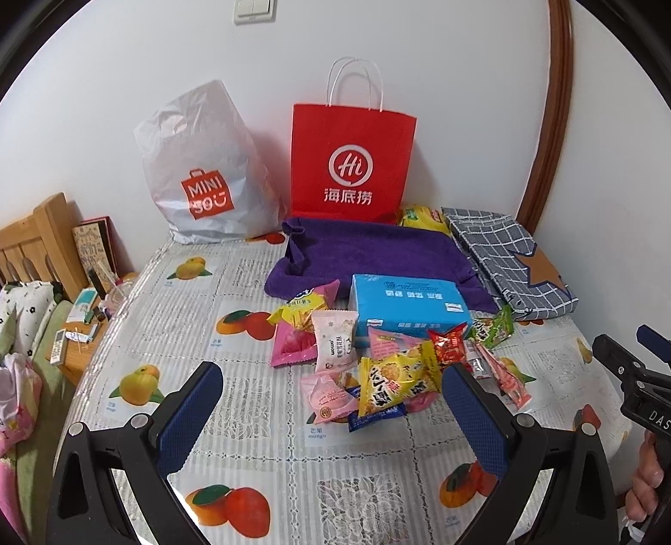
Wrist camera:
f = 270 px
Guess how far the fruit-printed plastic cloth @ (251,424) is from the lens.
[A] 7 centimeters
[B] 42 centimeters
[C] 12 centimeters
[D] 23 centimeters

[D] 23 centimeters

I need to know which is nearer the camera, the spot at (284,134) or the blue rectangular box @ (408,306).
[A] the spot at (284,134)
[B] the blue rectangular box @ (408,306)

[B] the blue rectangular box @ (408,306)

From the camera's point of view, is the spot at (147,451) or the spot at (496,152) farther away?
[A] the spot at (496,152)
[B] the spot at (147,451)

[A] the spot at (496,152)

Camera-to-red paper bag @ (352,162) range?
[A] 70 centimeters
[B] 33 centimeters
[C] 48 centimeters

[C] 48 centimeters

